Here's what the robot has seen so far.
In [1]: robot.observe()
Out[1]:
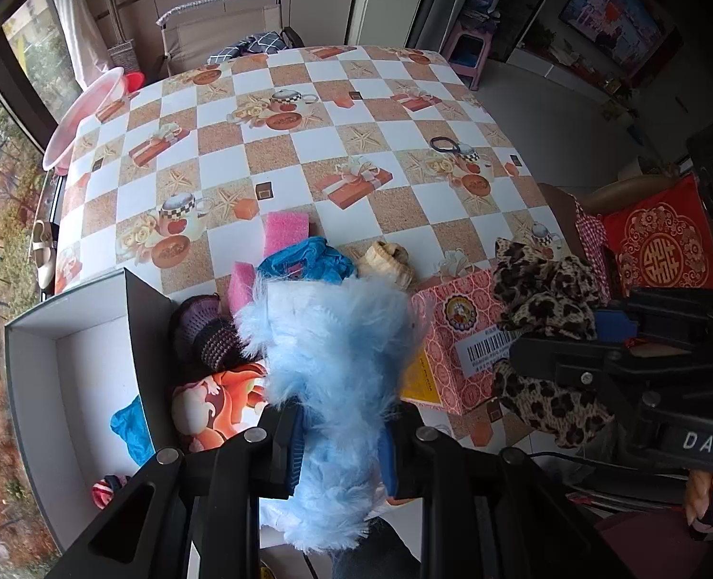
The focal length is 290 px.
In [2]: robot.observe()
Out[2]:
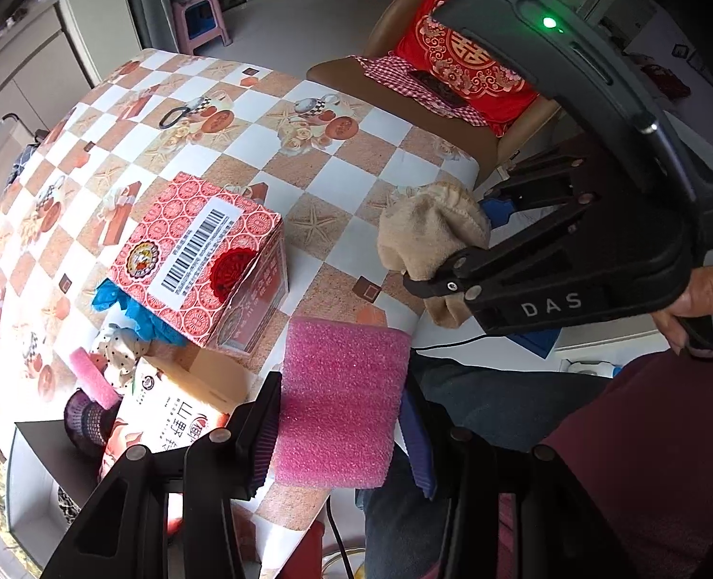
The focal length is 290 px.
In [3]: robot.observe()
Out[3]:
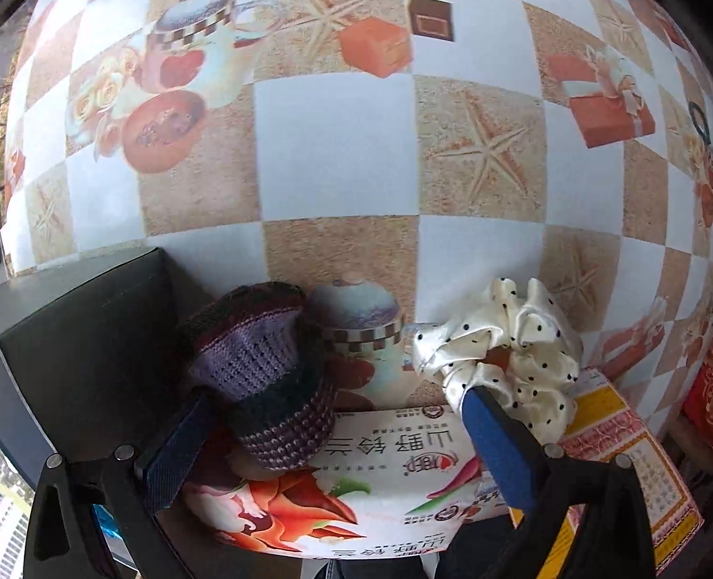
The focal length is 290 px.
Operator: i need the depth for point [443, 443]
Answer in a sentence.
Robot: The estimated depth of point [443, 443] from the camera is 12.3cm.
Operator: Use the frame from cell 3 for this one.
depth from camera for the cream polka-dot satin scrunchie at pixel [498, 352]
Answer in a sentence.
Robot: The cream polka-dot satin scrunchie at pixel [498, 352] sits 11.3cm from the camera.
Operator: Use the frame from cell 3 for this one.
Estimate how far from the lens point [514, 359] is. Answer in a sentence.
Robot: Measured from the camera, point [514, 359] is 11.0cm away.
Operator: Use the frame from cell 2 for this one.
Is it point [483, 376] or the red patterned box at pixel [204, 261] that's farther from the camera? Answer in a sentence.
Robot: Looking at point [483, 376] and the red patterned box at pixel [204, 261], the one further back is point [483, 376].
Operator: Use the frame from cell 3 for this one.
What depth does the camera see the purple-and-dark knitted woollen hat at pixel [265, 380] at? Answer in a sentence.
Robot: The purple-and-dark knitted woollen hat at pixel [265, 380] is at a depth of 9.9cm.
